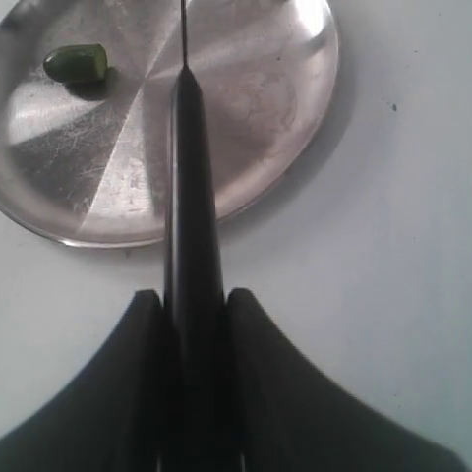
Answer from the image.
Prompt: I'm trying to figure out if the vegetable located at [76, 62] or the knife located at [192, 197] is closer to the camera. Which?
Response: the knife

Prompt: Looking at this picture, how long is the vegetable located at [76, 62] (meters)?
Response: about 0.046 meters

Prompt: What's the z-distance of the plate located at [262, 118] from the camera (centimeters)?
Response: about 31.2 centimeters

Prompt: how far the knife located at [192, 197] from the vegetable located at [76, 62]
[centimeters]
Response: about 24.8 centimeters

